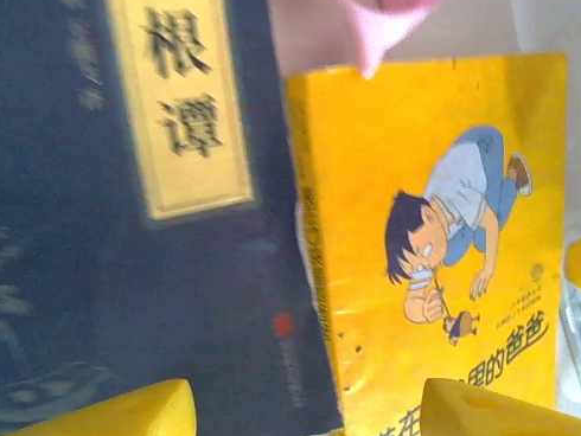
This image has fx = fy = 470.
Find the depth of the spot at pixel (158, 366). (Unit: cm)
13.5 centimeters

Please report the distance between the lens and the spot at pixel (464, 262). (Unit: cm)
20.5 centimeters

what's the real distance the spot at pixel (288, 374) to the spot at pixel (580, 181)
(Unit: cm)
22.6 centimeters

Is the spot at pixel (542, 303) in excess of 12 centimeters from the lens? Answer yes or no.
yes

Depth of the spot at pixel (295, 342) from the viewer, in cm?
15.8 centimeters

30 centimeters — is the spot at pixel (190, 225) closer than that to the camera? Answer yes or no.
yes

